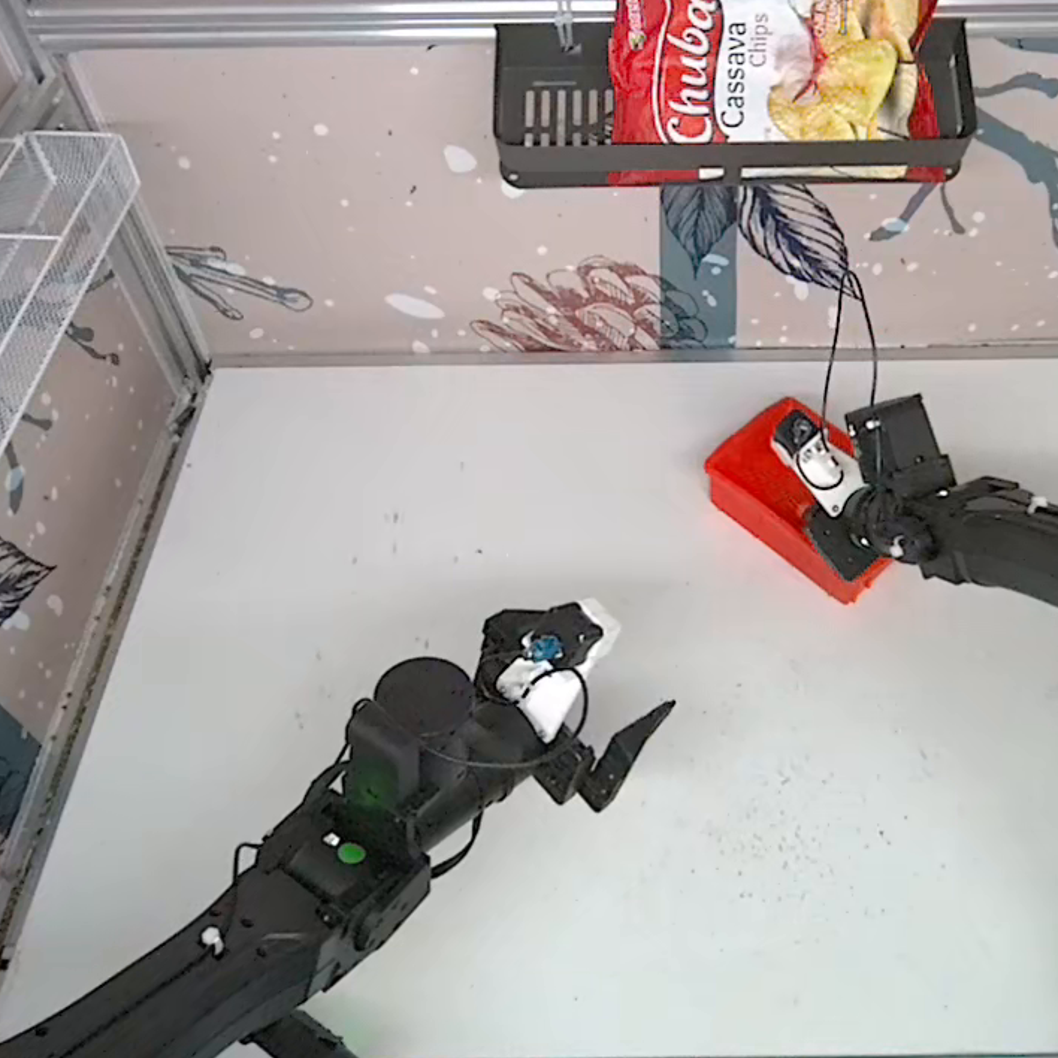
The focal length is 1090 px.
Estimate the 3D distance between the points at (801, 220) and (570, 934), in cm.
73.1
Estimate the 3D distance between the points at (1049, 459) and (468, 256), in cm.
65.8
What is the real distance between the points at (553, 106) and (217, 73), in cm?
32.2
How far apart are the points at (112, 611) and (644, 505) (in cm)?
54.0
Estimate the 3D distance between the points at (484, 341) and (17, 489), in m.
0.499
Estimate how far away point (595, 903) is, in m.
0.860
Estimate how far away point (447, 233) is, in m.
1.169
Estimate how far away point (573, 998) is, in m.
0.813
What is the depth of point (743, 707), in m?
0.955
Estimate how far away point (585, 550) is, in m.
1.072
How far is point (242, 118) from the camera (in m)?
1.055
